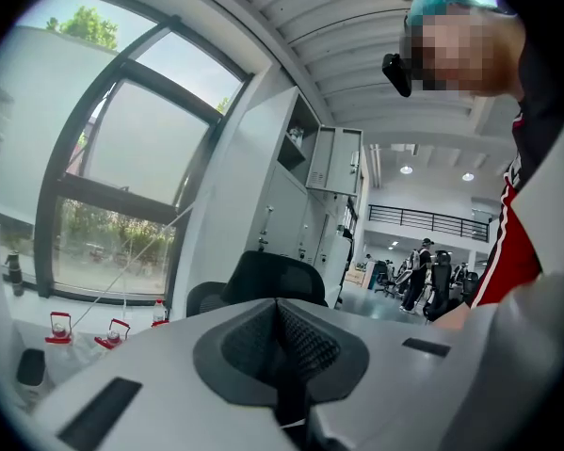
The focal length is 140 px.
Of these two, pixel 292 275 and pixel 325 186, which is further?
pixel 325 186

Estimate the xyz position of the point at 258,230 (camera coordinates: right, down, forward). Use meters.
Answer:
(-0.085, 0.017, 0.509)

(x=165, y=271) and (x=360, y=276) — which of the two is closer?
(x=165, y=271)

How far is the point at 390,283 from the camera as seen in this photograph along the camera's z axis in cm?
380.1

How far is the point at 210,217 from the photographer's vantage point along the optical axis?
687 millimetres

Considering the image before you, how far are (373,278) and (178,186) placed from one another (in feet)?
18.889

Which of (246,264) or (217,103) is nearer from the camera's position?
(246,264)

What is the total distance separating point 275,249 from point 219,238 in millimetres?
244

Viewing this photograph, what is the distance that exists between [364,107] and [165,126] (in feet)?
7.294

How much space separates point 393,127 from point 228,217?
7.191 feet

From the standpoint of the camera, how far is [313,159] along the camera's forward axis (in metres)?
0.758

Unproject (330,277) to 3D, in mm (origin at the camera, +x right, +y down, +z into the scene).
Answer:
(464, 497, 1290)

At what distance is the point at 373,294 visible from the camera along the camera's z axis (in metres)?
3.651

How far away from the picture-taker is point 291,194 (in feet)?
2.087

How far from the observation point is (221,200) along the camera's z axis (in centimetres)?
65.5

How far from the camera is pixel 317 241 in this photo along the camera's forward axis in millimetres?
947

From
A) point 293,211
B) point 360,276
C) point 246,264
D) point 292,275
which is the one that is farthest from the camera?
point 360,276

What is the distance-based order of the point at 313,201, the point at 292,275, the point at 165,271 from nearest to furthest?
the point at 292,275, the point at 313,201, the point at 165,271

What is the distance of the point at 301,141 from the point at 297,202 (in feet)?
1.538

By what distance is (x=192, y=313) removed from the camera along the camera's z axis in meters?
0.325

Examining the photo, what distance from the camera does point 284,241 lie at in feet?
2.114

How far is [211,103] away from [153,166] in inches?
28.60

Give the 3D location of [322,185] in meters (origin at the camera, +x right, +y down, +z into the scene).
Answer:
(0.209, -0.205, 0.714)
